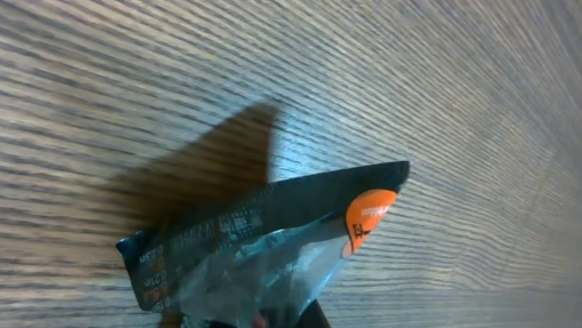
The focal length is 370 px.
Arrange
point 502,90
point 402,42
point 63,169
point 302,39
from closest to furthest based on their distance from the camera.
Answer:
point 63,169, point 302,39, point 402,42, point 502,90

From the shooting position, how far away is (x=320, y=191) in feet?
0.267

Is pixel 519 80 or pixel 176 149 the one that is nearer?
pixel 176 149

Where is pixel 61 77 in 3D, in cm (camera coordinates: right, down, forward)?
(-4.5, -1.7, 7.0)

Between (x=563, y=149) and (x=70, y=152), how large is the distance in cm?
29.8

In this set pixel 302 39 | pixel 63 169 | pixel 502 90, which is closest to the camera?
pixel 63 169

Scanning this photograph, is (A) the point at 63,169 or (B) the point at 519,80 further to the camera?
(B) the point at 519,80

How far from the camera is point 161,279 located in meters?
0.083

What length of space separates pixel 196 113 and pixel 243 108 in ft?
0.043

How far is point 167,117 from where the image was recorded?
85mm

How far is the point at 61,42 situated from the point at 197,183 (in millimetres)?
43

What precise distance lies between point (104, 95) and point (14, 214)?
30 millimetres

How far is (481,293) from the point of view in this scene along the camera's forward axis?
9.48 inches

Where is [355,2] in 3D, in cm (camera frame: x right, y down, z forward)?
(1.9, -4.8, 11.1)

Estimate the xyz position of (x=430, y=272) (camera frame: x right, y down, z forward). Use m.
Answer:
(0.070, 0.055, 0.189)

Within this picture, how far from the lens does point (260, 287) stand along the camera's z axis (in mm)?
77

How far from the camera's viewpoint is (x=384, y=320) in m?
0.173

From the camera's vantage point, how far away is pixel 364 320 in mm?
162

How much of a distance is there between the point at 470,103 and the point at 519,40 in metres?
0.045

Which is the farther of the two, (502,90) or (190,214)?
(502,90)

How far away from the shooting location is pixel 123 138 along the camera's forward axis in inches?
3.15

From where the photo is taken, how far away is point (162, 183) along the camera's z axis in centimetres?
8.8
